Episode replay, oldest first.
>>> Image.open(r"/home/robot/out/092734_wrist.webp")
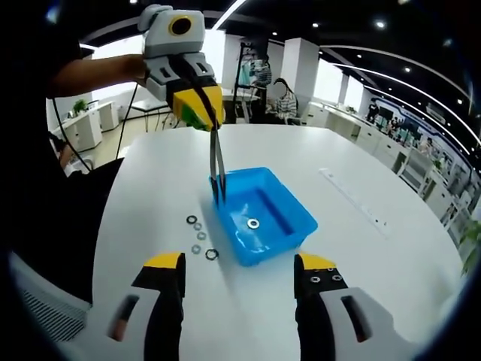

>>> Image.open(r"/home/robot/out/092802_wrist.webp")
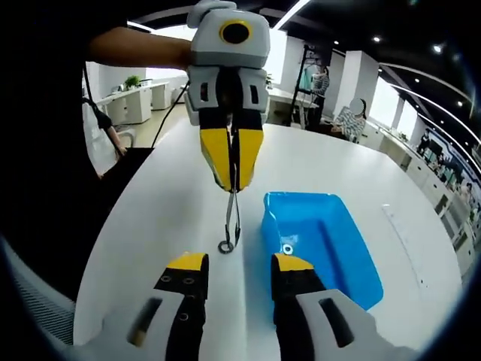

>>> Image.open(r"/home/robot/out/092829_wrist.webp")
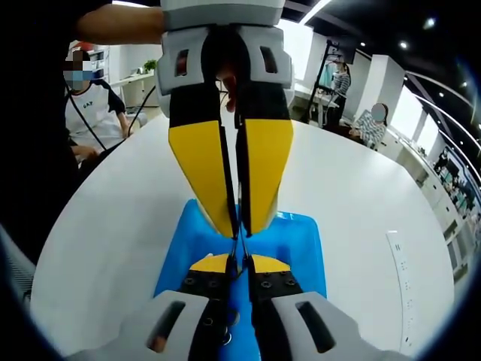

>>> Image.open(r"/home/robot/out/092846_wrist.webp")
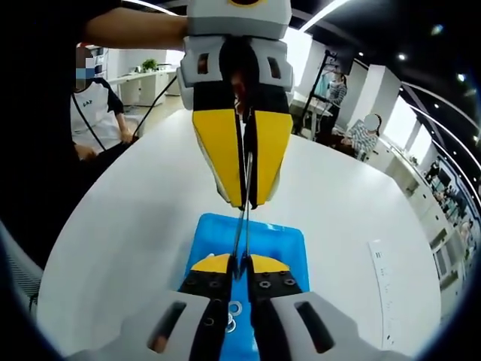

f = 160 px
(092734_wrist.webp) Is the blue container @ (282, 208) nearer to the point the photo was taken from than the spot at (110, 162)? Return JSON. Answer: {"estimate": true}
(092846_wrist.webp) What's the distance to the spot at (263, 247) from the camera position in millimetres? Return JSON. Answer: {"estimate_mm": 198}
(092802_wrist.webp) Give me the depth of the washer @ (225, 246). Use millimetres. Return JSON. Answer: {"estimate_mm": 188}
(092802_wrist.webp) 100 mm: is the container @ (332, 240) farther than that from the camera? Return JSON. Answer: {"estimate": true}
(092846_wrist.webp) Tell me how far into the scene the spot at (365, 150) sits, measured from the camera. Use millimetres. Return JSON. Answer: {"estimate_mm": 1526}
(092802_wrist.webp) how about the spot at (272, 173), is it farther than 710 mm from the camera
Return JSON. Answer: {"estimate": false}
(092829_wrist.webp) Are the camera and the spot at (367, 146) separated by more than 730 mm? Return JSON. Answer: {"estimate": true}
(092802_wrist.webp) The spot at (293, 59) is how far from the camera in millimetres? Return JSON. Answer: {"estimate_mm": 2935}
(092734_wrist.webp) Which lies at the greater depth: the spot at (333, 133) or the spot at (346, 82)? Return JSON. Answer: {"estimate": "spot at (346, 82)"}
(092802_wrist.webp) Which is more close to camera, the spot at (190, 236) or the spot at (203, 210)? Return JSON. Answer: {"estimate": "spot at (190, 236)"}
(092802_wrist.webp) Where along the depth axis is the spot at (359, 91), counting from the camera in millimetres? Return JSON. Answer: {"estimate_mm": 2558}
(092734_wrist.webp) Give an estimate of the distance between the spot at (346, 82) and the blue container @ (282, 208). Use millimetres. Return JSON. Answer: {"estimate_mm": 6200}
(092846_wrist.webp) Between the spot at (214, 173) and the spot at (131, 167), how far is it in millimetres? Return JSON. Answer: {"estimate_mm": 283}
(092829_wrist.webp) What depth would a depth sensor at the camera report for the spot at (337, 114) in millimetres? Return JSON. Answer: {"estimate_mm": 1691}
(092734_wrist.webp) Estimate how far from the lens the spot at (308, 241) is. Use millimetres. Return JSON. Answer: {"estimate_mm": 246}
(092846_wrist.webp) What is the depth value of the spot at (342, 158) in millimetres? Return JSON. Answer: {"estimate_mm": 550}
